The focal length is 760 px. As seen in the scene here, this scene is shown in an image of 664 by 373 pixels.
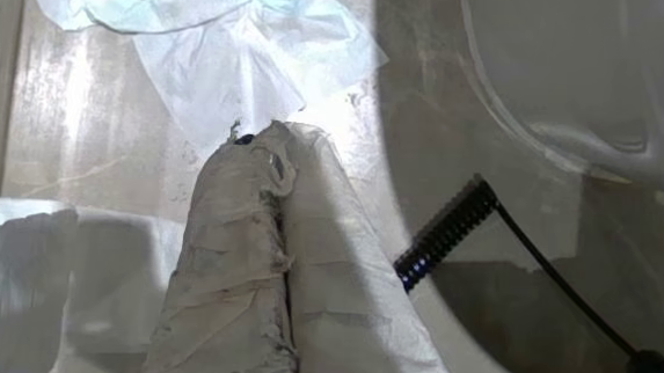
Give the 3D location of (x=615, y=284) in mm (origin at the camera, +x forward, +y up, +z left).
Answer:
(639, -77, -218)

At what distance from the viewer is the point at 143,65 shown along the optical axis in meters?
0.564

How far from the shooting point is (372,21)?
601 mm

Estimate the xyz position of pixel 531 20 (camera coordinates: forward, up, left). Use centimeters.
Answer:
(53.2, 11.0, -12.9)

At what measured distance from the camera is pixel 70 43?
55.3 centimetres

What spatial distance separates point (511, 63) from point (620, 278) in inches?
7.81

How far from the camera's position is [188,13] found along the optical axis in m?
0.566

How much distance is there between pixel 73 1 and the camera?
549 millimetres

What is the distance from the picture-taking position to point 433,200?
0.612 metres

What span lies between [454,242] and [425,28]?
16.9 cm

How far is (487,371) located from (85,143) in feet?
1.190

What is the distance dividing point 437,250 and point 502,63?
5.89 inches

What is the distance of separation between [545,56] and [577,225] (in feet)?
0.530

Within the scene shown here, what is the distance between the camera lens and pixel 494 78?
60.4 cm

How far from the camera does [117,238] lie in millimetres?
556

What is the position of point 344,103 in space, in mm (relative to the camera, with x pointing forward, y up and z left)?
(597, 64, -7)

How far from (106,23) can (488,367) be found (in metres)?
0.402

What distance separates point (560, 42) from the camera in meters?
0.513
